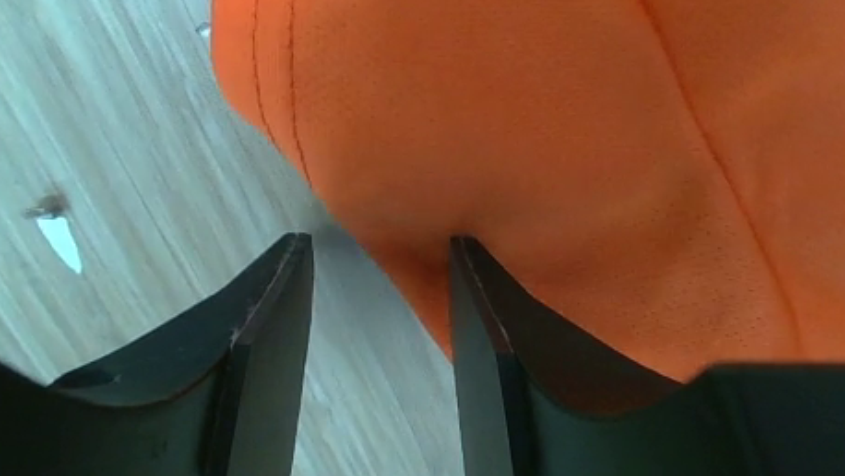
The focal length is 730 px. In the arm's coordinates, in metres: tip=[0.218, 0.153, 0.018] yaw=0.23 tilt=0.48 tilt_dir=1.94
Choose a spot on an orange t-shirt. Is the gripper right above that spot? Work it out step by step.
Orange t-shirt: pixel (670, 67)
Where the gripper would land: (374, 256)
Offset right in the image ~ 0.052 m
Offset up in the image ~ 0.042 m
Image right, in the arm's axes = (cos(yaw), sin(yaw)) = (cos(0.23), sin(0.23)) = (0.974, 0.228)
Image up, in the arm's axes = (-sin(yaw), cos(yaw)) = (-0.228, 0.974)
Move = offset right * image right + offset up * image up = 0.052 * (0.974, 0.228) + 0.042 * (-0.228, 0.974) = (0.041, 0.053) m
Goal = tip + move = (0.218, 0.153) + (0.041, 0.053) = (0.259, 0.206) m
Distance to move = sqrt(0.041**2 + 0.053**2) = 0.067 m
Lined up (within 0.02 m)? 0.067 >= 0.02, so no
